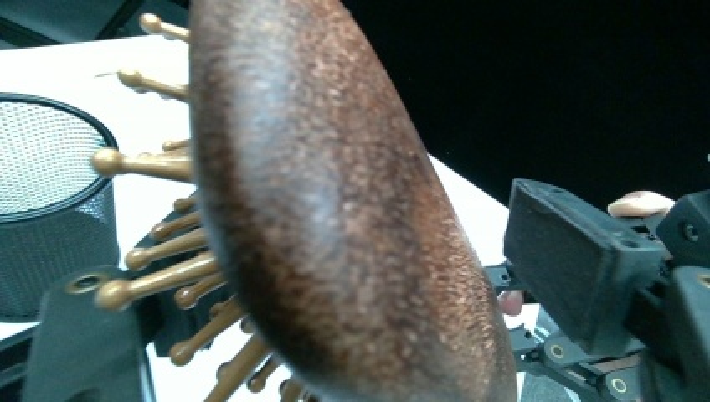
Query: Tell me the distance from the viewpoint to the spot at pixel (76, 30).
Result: 74.4 centimetres
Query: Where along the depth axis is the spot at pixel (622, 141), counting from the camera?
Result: 64.9 centimetres
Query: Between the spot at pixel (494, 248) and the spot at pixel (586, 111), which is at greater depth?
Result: the spot at pixel (586, 111)
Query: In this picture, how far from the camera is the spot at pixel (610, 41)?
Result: 59.8 centimetres
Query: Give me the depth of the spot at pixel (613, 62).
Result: 60.8 centimetres
